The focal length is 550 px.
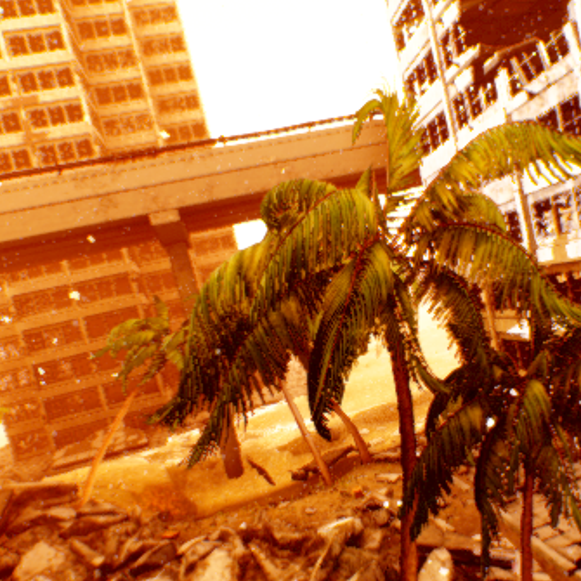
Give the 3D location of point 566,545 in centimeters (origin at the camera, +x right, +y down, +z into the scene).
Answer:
(892, 824, 1639)

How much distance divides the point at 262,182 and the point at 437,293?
2707 cm

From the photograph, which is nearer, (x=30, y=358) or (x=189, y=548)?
(x=189, y=548)

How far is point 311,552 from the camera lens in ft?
56.7

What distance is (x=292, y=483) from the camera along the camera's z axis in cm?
3327

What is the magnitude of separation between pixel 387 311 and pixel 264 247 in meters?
2.21

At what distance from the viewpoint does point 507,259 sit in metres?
8.09

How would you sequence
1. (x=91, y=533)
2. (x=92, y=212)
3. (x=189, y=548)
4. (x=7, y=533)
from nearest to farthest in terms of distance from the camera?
(x=189, y=548) < (x=91, y=533) < (x=7, y=533) < (x=92, y=212)

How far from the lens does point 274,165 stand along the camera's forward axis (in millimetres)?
34666

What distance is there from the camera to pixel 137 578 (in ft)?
65.3

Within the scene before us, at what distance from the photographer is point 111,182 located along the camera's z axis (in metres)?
33.5

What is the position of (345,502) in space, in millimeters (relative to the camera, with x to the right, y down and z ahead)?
(2414, 9047, 22705)

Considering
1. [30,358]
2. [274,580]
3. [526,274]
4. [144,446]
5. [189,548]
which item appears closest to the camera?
[526,274]

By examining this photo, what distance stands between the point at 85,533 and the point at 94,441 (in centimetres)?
2529

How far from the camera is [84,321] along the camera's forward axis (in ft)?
164

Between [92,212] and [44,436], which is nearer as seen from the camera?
[92,212]

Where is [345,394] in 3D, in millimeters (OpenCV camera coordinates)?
(5184, 9566, 49227)

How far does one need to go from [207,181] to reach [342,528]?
22.6m

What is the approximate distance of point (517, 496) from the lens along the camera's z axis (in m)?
20.6

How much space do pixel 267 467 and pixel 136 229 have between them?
18.2m

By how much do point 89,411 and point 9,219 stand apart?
73.4 ft

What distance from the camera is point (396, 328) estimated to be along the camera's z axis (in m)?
8.04
